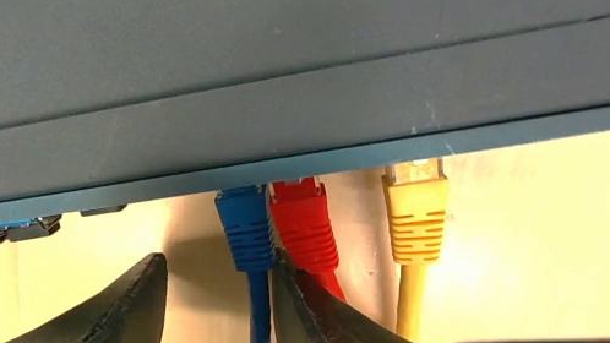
<question>If the yellow plug at pixel x=414, y=185 and the red plug at pixel x=298, y=202 traded places, would the red plug at pixel x=298, y=202 end up to the left or right of the yellow plug at pixel x=414, y=185?</question>
<answer>Right</answer>
<question>Which border of the frame, right or left, lies furthest from the yellow plug at pixel x=414, y=185?</question>
<answer>Left</answer>
